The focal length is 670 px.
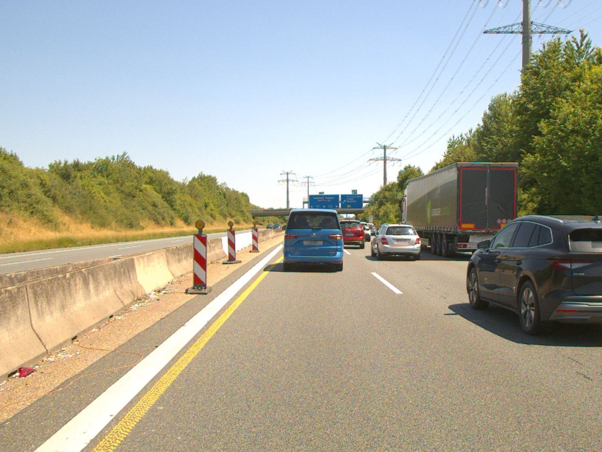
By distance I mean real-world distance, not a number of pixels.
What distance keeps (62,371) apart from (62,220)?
68494 millimetres

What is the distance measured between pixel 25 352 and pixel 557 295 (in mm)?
6193

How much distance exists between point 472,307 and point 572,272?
3.80 meters

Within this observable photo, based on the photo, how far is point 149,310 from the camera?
11486 mm

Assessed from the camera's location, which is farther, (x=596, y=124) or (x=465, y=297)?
(x=596, y=124)

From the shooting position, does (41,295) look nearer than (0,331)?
No

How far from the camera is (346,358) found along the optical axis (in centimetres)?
754

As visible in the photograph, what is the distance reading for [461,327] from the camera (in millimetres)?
9655

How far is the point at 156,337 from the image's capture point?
8.87 meters

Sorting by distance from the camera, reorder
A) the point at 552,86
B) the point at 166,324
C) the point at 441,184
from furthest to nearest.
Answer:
the point at 552,86
the point at 441,184
the point at 166,324

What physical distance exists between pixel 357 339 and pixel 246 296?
5116 millimetres

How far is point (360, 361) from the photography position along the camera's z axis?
24.1ft

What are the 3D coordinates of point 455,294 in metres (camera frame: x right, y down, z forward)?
(3.24, 1.37, 13.88)

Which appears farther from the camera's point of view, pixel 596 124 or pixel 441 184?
pixel 596 124

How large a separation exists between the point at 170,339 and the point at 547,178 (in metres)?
35.9

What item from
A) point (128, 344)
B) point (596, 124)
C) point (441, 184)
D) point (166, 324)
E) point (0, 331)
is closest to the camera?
point (0, 331)

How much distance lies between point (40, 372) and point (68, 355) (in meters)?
0.79

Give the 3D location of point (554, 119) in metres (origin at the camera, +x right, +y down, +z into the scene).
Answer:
(16.81, -6.75, 43.42)

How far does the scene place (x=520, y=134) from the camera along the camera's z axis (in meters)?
54.6

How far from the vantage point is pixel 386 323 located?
33.4 ft

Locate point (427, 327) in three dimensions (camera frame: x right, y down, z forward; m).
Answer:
(1.84, 1.41, 9.68)

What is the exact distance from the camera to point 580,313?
8101mm

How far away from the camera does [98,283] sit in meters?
10.6
